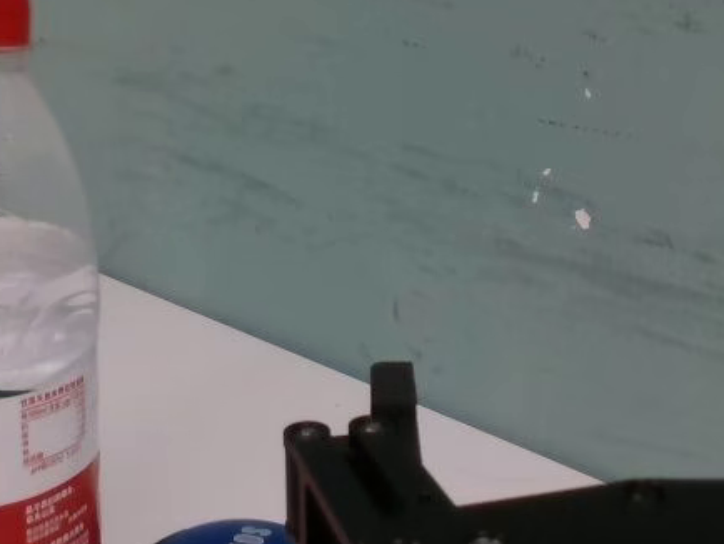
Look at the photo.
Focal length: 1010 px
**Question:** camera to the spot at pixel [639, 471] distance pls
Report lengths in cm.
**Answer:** Depth: 47.8 centimeters.

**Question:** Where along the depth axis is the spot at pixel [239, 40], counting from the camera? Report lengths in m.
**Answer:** It's 0.596 meters away.

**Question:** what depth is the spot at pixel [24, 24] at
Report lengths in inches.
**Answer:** It's roughly 10.4 inches from the lens.

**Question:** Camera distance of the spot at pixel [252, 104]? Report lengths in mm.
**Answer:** 600 millimeters or so.

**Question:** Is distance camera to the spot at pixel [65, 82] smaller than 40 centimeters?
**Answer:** Nope

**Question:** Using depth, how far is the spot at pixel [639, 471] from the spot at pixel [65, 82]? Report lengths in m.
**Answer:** About 0.479 meters apart.

